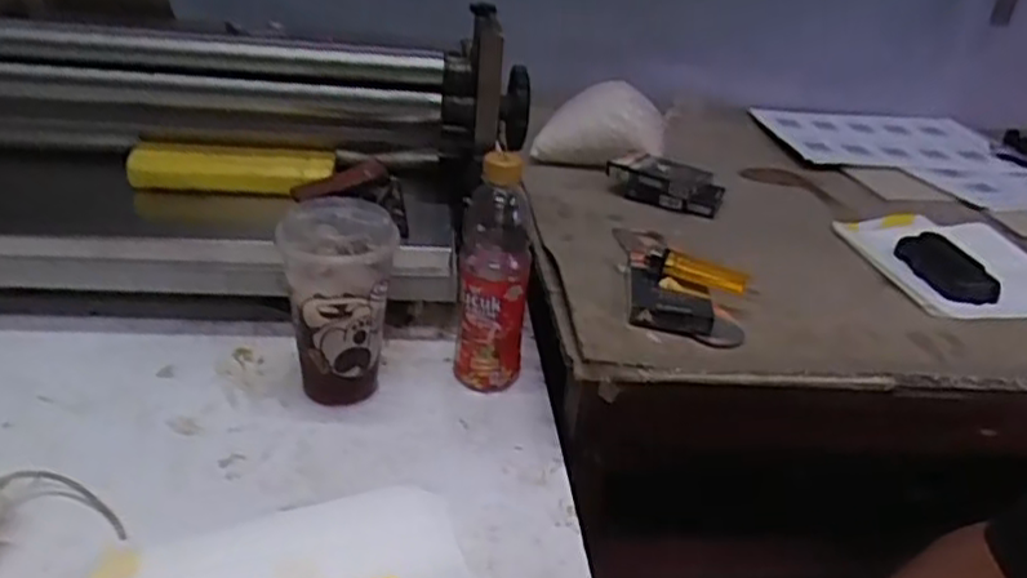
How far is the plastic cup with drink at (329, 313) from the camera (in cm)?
62.5
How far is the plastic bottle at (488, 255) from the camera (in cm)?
65.2
